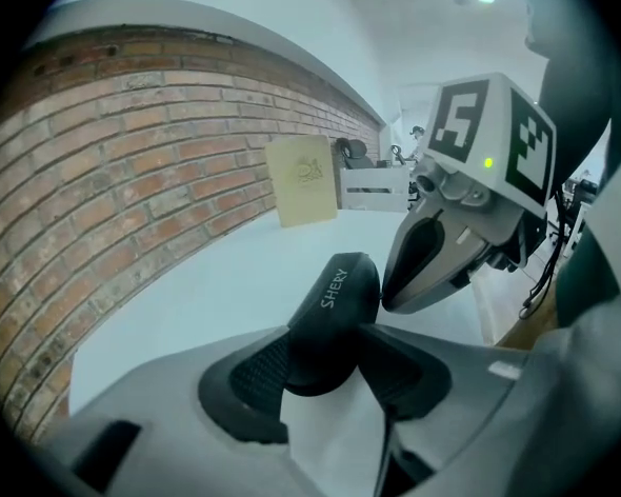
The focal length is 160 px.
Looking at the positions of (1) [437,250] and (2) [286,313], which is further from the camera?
(2) [286,313]

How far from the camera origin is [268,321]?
0.621 ft

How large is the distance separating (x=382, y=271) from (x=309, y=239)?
0.590 ft

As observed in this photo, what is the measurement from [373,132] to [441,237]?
2455 mm

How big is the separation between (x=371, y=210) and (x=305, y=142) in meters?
0.59

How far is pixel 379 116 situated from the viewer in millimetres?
1575

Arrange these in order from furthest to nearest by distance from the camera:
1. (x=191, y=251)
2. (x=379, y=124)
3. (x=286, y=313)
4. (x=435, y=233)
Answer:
(x=379, y=124)
(x=191, y=251)
(x=286, y=313)
(x=435, y=233)

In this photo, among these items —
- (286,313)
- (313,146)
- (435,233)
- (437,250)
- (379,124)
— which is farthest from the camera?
(379,124)

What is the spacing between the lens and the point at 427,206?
0.12 m

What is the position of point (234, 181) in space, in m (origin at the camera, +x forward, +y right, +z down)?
(0.480, -0.253, -0.220)

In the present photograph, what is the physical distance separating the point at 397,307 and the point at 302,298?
0.13 m

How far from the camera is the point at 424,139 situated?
97mm

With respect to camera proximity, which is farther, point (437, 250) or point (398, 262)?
point (398, 262)

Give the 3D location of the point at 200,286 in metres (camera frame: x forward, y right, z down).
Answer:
(0.272, -0.214, 0.074)

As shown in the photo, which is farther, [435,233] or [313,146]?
[313,146]

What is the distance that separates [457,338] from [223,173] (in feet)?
2.08

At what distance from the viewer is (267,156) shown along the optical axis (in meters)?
0.35

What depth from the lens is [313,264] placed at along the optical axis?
0.908ft

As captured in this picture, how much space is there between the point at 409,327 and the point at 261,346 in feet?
0.52

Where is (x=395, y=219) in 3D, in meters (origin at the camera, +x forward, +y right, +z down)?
(0.376, 0.218, -0.076)

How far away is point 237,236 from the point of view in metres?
0.46

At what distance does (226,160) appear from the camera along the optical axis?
0.44m

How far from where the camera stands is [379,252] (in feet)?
0.90
